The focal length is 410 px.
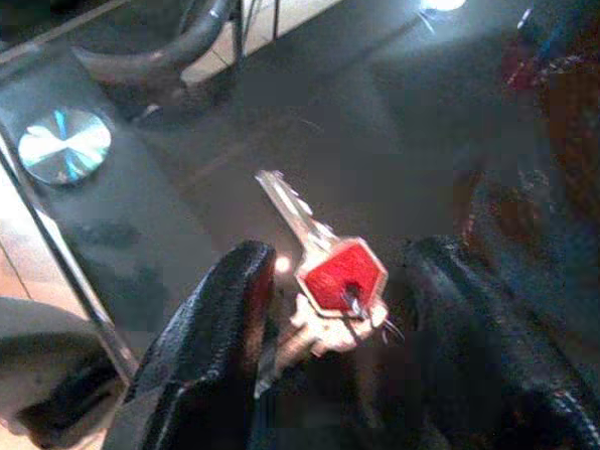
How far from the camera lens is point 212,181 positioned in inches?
5.31

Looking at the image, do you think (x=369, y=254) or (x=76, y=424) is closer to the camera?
(x=369, y=254)

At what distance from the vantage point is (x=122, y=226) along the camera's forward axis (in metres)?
0.125

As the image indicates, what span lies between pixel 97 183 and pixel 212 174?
36 millimetres

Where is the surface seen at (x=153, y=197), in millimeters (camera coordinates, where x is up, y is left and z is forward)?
(9, 46, 129)

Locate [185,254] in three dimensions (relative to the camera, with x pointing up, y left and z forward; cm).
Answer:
(-0.8, 3.3, 12.0)

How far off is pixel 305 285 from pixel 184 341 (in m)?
0.039

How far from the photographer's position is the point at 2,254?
2.715 feet

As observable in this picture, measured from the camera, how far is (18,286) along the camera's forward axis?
0.804 meters

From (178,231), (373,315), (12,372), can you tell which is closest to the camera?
(373,315)

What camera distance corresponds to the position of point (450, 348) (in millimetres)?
74

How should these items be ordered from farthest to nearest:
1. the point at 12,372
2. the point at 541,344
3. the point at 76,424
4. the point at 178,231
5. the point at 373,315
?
the point at 76,424
the point at 12,372
the point at 178,231
the point at 373,315
the point at 541,344

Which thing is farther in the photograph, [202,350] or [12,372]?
[12,372]

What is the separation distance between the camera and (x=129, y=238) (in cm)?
12.3

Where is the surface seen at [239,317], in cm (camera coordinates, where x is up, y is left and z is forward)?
(-1.6, 1.0, 7.1)

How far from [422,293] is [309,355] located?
0.113 feet

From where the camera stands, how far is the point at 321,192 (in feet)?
0.437

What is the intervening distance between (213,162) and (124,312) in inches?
2.15

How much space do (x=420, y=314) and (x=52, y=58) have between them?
0.507 ft

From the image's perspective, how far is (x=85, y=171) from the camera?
12.8 centimetres

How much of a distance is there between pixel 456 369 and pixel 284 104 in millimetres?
109

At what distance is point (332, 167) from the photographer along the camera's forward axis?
0.451 feet
